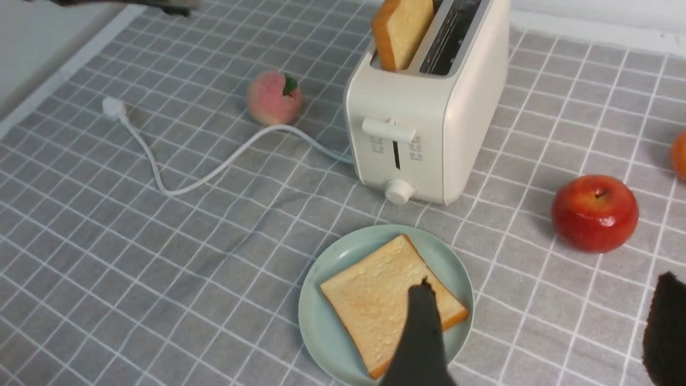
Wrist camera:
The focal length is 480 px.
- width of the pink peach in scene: 7.6 cm
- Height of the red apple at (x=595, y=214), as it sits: 7.0 cm
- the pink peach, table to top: 7.1 cm
